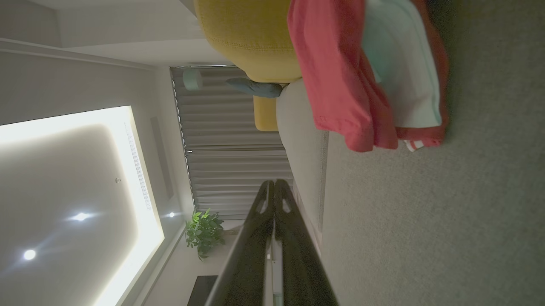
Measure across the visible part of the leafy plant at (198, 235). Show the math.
Physical span ≈ 74.1 cm
Edges: (187, 245), (219, 218)
Apparent span = √((219 − 187)² + (245 − 218)²) = 42 px
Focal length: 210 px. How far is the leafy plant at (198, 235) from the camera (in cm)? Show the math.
Depth = focal length × physical span ÷ apparent span = 210 × 74.1 ÷ 42 = 370.5 cm
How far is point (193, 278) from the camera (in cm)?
313.7
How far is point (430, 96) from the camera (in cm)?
12.9
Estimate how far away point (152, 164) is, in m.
3.450
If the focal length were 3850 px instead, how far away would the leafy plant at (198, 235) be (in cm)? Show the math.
Depth = focal length × physical span ÷ apparent span = 3850 × 74.1 ÷ 42 = 6792.5 cm
